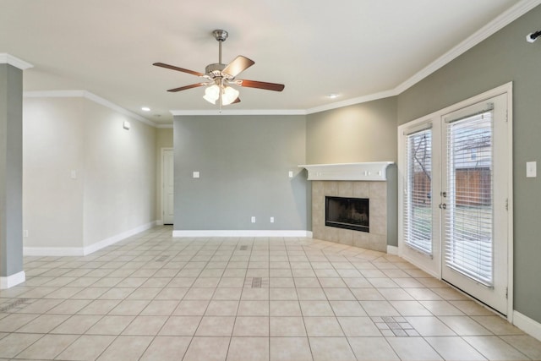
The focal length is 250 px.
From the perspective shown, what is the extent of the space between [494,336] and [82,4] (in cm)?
433

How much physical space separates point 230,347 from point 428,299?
6.93 feet

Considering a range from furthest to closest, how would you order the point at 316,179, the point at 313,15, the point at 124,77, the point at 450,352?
the point at 316,179 > the point at 124,77 > the point at 313,15 > the point at 450,352

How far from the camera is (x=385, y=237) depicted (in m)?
4.34

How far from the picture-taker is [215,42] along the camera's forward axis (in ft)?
9.02

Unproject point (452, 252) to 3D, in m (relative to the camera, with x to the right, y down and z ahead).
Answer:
(2.08, 0.82, 2.90)

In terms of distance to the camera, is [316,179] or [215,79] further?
[316,179]

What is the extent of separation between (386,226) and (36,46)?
532 centimetres

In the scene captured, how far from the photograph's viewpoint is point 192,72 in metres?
2.35

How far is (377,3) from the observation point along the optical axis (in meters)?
2.13

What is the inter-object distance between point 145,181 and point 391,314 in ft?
19.7

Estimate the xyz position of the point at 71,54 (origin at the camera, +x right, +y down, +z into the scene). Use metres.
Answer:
(-2.35, -1.49, 3.01)

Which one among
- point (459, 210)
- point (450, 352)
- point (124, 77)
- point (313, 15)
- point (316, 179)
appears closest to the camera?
point (450, 352)

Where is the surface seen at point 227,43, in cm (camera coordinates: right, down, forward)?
(-47, -149, 277)

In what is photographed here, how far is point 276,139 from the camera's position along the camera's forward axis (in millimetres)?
5539

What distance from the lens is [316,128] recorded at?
534 cm

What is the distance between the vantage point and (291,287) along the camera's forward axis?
2982 mm

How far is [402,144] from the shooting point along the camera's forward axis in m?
4.04

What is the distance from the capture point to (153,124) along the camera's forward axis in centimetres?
677

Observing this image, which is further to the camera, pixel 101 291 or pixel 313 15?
pixel 101 291

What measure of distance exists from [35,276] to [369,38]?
500 centimetres

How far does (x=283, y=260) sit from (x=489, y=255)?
8.11ft

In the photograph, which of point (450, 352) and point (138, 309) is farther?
point (138, 309)
